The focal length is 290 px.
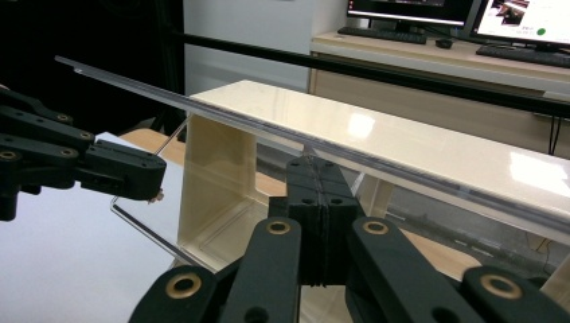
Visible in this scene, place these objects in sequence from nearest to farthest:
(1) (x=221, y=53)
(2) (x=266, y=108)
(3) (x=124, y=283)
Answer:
(2) (x=266, y=108), (3) (x=124, y=283), (1) (x=221, y=53)

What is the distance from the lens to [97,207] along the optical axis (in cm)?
47.1

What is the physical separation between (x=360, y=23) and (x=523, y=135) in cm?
103.7

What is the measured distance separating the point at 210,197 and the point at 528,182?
218 millimetres

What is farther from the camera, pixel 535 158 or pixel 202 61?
pixel 202 61

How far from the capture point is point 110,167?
6.16 inches

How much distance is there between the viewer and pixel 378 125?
18.1 cm

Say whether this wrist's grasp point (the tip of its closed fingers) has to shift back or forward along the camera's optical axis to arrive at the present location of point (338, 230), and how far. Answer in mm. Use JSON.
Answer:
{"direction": "back", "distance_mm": 32}

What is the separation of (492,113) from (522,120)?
0.10 metres

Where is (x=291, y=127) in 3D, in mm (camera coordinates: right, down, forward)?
(4, -20, 171)

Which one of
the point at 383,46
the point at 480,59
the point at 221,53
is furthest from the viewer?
the point at 221,53

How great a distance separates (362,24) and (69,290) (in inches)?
70.75

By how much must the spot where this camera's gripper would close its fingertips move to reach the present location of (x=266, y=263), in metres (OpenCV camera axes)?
(-0.012, 0.014, -0.054)

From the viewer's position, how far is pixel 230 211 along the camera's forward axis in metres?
0.28

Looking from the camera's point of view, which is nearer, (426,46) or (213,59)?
(426,46)

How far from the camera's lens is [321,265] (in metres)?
0.08

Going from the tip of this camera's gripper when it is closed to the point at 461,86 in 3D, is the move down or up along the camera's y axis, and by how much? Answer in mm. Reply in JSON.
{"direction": "up", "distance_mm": 228}

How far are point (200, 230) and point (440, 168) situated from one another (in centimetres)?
19.7

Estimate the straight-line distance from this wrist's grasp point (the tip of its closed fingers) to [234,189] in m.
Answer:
0.18

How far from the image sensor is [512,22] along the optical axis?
124.3cm

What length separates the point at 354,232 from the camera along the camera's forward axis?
2.73 inches

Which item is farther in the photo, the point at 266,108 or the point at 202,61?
the point at 202,61

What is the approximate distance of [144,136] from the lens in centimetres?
72.1

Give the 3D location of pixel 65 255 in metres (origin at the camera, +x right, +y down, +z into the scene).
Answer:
(-0.294, 0.126, 0.389)

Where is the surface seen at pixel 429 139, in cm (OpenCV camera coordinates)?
(8.3, -1.3, 16.8)

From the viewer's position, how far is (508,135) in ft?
3.65

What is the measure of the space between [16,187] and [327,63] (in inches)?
40.39
